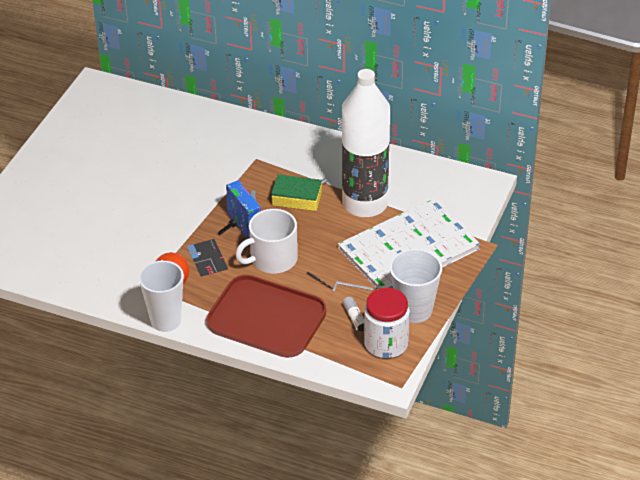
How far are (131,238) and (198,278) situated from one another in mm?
170

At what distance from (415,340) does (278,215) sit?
1.173 ft

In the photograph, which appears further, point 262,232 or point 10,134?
point 10,134

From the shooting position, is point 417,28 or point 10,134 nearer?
point 417,28

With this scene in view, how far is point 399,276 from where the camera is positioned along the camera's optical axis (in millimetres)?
3044

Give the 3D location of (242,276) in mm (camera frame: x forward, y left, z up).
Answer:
(3119, 142, -67)

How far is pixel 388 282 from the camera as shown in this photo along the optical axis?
3101 millimetres

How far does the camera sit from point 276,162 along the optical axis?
336.1 cm

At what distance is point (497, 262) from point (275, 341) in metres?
0.769

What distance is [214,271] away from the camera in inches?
123.81

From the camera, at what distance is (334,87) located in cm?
346.4

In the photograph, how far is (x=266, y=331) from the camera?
3033 mm

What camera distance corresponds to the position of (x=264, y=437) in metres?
3.965

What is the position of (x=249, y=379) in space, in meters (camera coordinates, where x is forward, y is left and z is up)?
(4.093, 0.169, -0.334)

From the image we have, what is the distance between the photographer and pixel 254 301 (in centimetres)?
308.6

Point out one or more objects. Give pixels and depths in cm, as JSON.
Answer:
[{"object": "sponge", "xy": [296, 192], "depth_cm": 324.8}, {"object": "jar", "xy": [386, 323], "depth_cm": 292.4}]

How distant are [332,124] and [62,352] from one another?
104.2 cm

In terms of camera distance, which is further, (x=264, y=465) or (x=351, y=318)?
(x=264, y=465)
